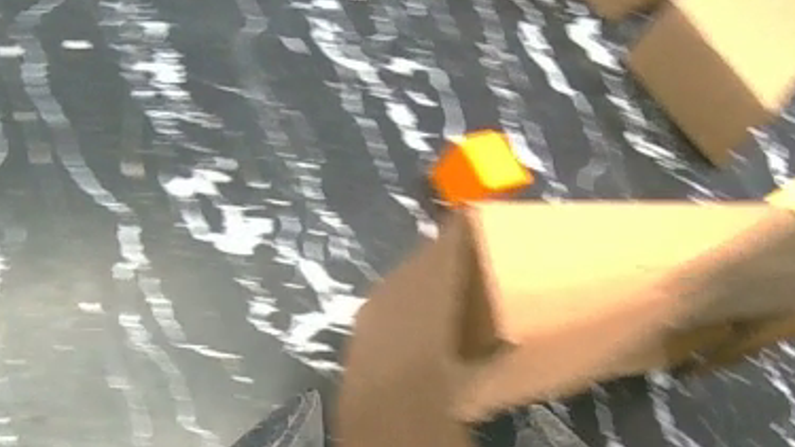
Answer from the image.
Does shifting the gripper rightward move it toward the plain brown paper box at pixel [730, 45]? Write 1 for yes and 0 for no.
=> 1
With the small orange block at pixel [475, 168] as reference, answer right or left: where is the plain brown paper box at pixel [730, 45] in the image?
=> Right.
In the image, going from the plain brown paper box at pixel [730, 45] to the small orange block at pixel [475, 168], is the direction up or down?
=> Down.
